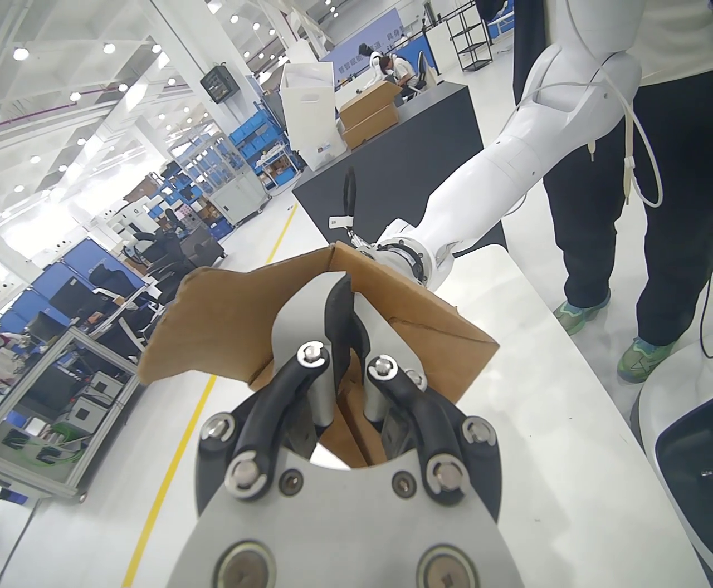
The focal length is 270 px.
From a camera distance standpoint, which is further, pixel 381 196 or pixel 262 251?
pixel 262 251

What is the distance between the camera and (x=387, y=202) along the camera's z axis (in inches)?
43.80

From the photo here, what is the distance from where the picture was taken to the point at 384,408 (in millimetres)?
86

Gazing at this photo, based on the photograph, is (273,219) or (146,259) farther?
(273,219)

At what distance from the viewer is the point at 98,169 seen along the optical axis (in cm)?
590.6

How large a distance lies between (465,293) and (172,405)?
2524 millimetres

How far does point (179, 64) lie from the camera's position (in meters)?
5.50

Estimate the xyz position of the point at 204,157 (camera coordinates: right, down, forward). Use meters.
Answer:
(-3.096, -3.011, 5.577)

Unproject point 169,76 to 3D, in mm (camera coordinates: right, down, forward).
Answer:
(-4275, -5298, 5933)

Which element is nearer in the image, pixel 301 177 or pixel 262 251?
pixel 301 177

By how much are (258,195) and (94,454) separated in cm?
527.4

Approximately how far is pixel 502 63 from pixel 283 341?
6.32 meters

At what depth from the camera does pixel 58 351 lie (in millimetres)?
2167

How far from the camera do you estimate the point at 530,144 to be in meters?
0.32

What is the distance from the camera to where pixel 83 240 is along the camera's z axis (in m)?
5.72

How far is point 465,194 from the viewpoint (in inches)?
13.10

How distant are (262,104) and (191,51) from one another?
5.766 feet
